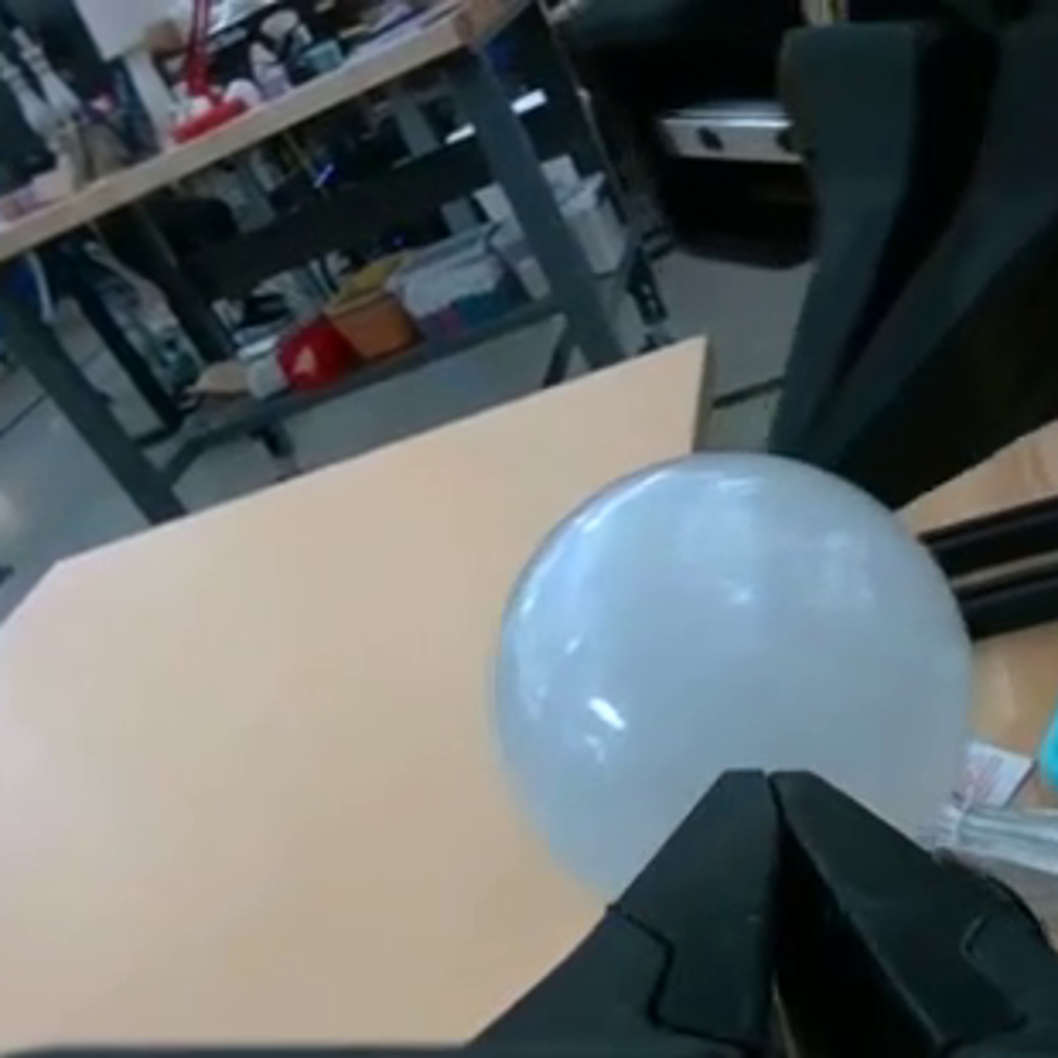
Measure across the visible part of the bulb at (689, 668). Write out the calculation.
Physical span ≈ 5.5 cm
Opposite edges: (495, 706), (961, 617)
Span in the image = √((961 − 495)² + (706 − 617)²) = 474 px
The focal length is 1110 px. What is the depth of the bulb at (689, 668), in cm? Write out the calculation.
Distance from the camera = focal length × physical span / span in the image = 1110 × 5.5 / 474 = 12.9 cm
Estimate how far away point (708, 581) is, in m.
0.121
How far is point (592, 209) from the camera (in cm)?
231.3
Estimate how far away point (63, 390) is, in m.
2.399
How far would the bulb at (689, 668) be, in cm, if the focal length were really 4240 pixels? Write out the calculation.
Distance from the camera = focal length × physical span / span in the image = 4240 × 5.5 / 474 = 49.2 cm
